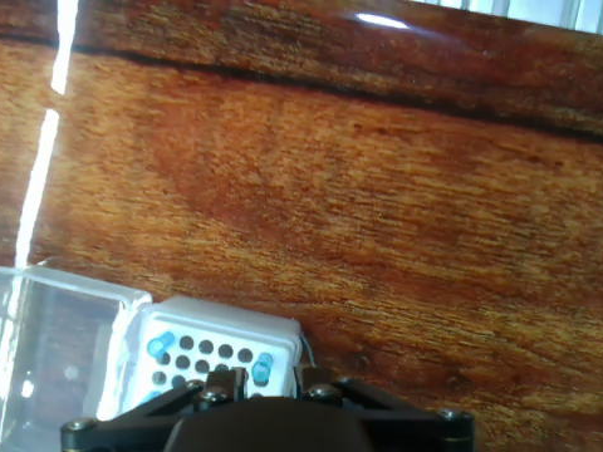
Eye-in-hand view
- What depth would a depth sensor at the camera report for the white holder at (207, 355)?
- Approx. 297 millimetres
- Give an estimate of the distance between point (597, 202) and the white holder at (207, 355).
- Approx. 242 millimetres
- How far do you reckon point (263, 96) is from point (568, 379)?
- Approx. 250 millimetres
